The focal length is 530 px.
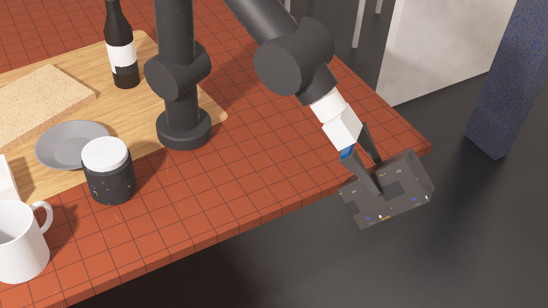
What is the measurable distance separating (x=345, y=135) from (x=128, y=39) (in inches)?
22.94

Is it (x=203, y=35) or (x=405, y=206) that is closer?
(x=405, y=206)

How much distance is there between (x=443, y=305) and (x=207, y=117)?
3.377ft

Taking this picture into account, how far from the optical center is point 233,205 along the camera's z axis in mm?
1000

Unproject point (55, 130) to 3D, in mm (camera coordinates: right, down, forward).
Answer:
(-447, -48, 1094)

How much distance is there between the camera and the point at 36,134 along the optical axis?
1.106 m

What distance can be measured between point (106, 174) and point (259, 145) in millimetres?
327

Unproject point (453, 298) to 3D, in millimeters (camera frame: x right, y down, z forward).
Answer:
(569, 458, 1690)

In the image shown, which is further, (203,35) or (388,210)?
(203,35)

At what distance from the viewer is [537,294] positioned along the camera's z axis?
5.617 feet

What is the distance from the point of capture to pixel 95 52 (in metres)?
1.324

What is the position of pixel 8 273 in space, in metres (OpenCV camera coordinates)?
(-0.419, 0.189, 0.844)

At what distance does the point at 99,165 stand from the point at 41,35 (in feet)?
2.090

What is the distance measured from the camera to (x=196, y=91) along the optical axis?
104.1cm

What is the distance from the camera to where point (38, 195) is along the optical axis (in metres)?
0.995

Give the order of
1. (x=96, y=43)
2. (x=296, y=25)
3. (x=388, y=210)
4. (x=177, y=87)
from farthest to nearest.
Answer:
(x=96, y=43)
(x=177, y=87)
(x=388, y=210)
(x=296, y=25)

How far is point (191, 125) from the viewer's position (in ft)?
3.543

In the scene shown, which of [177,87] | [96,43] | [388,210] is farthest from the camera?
[96,43]

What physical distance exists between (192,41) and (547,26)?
1314 mm

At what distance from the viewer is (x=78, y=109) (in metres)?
1.166

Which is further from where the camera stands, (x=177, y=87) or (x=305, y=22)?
(x=177, y=87)

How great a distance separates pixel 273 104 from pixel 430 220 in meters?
0.961

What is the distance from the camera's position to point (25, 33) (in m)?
1.373
